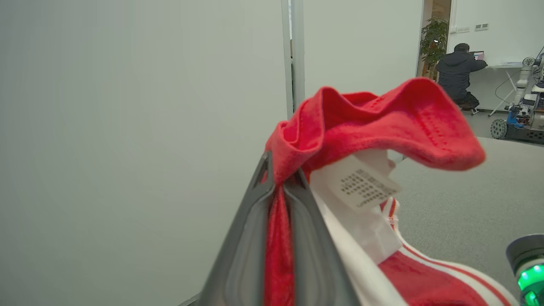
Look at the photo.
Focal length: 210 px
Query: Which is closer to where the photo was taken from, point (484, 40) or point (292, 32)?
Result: point (292, 32)
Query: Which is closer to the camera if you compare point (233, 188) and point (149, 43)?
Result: point (149, 43)
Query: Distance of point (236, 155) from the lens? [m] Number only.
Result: 0.65
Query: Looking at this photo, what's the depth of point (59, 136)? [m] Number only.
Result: 0.39
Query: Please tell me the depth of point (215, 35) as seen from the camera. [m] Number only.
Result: 0.52
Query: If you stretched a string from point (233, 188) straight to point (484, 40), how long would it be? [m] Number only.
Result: 3.86
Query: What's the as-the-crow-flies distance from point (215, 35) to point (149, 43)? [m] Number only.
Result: 0.16
